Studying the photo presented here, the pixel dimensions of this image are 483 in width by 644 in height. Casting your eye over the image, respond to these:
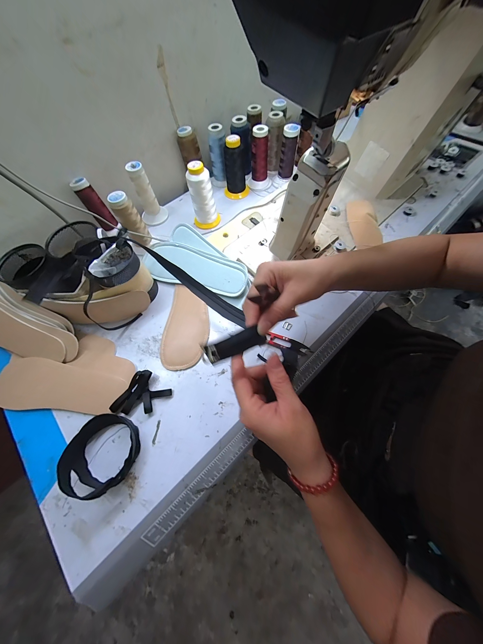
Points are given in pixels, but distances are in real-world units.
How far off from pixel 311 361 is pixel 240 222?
325 mm

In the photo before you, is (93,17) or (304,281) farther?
(93,17)

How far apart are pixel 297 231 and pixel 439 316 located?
119.2 centimetres

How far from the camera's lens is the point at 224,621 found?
715 millimetres

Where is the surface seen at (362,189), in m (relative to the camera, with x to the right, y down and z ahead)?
(0.279, -0.306, 0.492)

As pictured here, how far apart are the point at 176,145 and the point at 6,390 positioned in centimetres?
59.5

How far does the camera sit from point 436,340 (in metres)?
0.453

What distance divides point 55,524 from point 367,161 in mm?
813

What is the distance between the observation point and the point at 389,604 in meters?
0.212

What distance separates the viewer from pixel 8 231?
41.2cm

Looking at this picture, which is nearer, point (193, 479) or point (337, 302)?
point (193, 479)

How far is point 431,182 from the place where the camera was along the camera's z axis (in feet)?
1.703

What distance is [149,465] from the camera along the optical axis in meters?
0.299

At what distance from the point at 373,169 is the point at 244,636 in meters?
1.411

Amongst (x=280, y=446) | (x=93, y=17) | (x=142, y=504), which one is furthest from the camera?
(x=93, y=17)

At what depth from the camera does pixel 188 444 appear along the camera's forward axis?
308mm

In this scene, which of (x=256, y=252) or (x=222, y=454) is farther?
(x=256, y=252)

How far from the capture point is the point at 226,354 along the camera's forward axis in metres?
0.208

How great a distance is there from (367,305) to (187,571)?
1093 mm

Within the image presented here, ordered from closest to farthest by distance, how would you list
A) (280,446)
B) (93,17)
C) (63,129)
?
(280,446)
(93,17)
(63,129)

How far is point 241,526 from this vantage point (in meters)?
0.824

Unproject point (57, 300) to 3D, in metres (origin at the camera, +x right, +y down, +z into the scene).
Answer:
(-0.296, -0.034, 0.342)

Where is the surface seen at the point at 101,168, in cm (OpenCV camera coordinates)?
(-29.6, -32.4, 45.1)
